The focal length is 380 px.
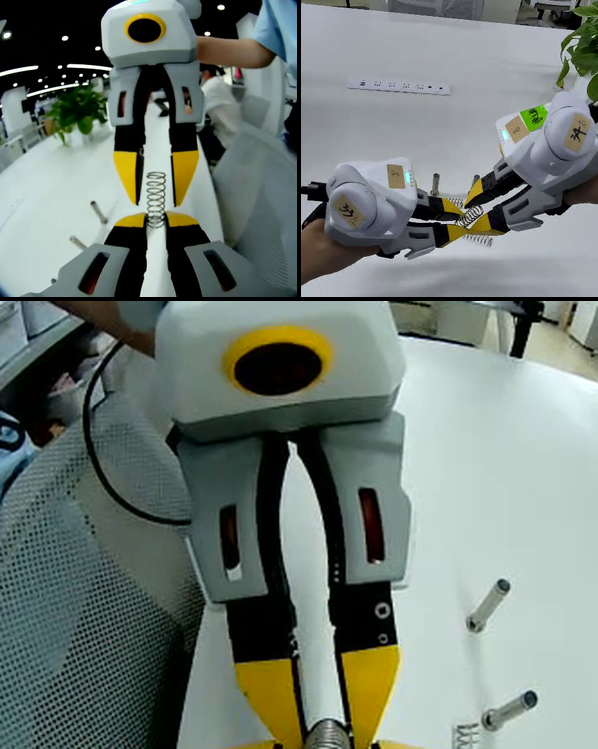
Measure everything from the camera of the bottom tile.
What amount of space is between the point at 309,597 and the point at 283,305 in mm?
243

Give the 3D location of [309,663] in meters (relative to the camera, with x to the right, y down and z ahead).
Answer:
(0.006, 0.098, 0.258)

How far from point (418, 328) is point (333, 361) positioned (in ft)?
10.42

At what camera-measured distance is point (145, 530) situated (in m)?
0.29

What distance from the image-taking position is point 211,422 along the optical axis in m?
0.12

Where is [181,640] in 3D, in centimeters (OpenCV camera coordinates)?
(-10.1, 9.4, 29.9)

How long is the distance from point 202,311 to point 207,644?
0.24 metres

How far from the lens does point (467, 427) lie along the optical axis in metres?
0.46

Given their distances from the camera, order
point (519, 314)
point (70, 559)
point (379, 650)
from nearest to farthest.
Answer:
point (379, 650) → point (70, 559) → point (519, 314)

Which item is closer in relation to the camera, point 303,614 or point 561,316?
point 303,614

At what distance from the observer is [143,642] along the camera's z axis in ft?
0.87

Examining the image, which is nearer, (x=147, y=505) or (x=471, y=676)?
(x=471, y=676)

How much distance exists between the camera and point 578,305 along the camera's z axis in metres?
2.92

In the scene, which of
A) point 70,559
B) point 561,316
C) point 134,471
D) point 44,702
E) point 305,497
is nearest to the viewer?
point 44,702

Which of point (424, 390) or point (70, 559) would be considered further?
point (424, 390)

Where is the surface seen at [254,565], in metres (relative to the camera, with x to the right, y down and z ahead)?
(-0.015, 0.013, 0.129)

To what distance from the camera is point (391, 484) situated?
130 mm

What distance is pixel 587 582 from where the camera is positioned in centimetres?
29.1

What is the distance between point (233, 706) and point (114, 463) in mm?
198

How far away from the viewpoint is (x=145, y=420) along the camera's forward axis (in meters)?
0.28

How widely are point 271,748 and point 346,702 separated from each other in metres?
0.04

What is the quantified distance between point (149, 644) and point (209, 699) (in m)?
0.07

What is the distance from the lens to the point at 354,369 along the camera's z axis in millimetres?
97
